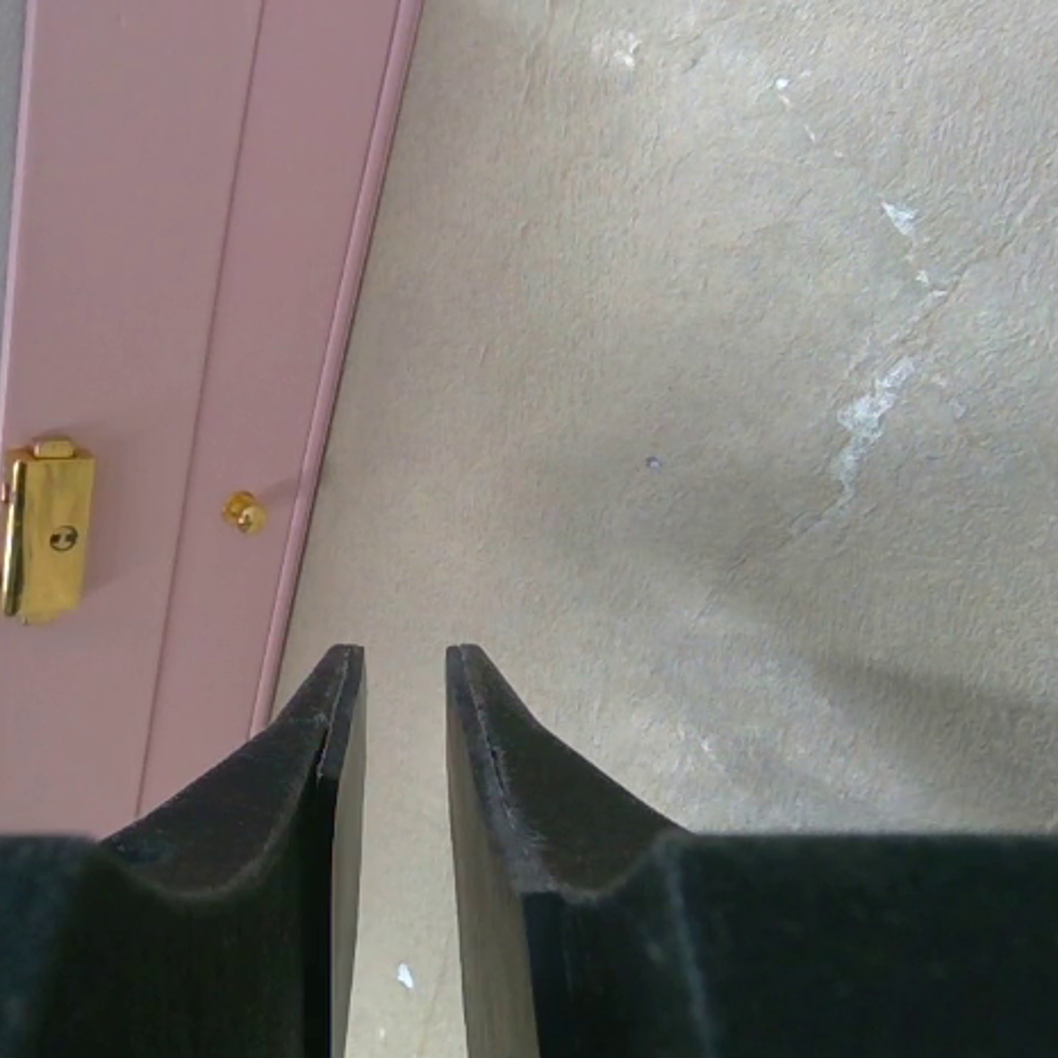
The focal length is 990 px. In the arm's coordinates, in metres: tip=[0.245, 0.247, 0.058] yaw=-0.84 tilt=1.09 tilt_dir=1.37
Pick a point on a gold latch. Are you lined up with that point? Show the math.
Gold latch: pixel (51, 467)
Going straight down, the gripper lands at: (602, 627)
Error right in the picture ≈ -0.071 m
Error up in the picture ≈ 0.029 m
Picture right, in the arm's axes = (cos(yaw), sin(yaw)) = (cos(-0.84), sin(-0.84)) = (0.667, -0.745)
Picture up, in the arm's axes = (-sin(yaw), cos(yaw)) = (0.745, 0.667)
Move = error right * picture right + error up * picture up = -0.071 * (0.667, -0.745) + 0.029 * (0.745, 0.667) = (-0.026, 0.072) m
Target = tip + move = (0.245, 0.247) + (-0.026, 0.072) = (0.219, 0.319) m
Distance to move = sqrt((-0.026)^2 + 0.072^2) = 0.077 m
Lined up (within 0.02 m)? 0.077 >= 0.02, so no
